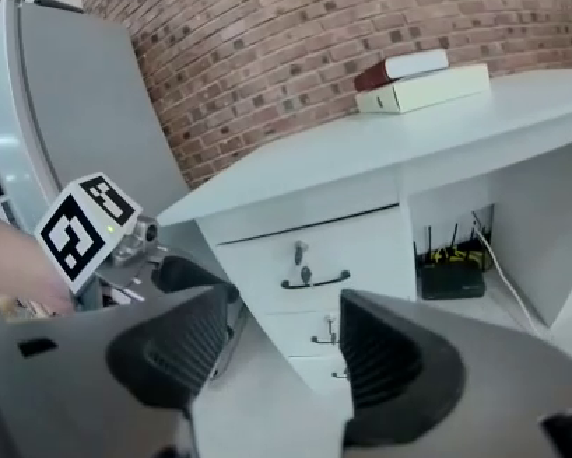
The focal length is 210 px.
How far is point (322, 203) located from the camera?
0.895 ft

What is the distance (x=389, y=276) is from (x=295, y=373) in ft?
2.05

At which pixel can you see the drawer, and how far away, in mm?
(311, 247), 312 mm

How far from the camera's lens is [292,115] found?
2.255 feet

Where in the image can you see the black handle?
(312,279)

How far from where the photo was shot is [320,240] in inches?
11.90

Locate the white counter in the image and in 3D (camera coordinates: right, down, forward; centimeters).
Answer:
(423, 140), at (14.0, -8.3, 17.6)

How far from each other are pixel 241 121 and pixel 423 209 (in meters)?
0.76

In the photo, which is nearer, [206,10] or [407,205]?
[407,205]

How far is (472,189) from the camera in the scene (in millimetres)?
595

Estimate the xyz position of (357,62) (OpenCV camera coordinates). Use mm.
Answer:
(247, -551, 544)

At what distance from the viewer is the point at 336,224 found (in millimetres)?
284

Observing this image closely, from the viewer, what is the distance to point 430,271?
80.9 centimetres

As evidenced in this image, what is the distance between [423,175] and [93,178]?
373mm

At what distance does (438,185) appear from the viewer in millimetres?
240

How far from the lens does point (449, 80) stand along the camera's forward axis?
279mm

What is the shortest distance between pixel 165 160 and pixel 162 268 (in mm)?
720

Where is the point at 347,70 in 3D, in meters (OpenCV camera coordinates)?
(0.214, -0.528, 0.567)

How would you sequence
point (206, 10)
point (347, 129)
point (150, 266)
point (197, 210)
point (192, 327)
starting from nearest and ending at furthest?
point (192, 327)
point (150, 266)
point (197, 210)
point (347, 129)
point (206, 10)

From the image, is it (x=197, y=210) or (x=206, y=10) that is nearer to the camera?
(x=197, y=210)
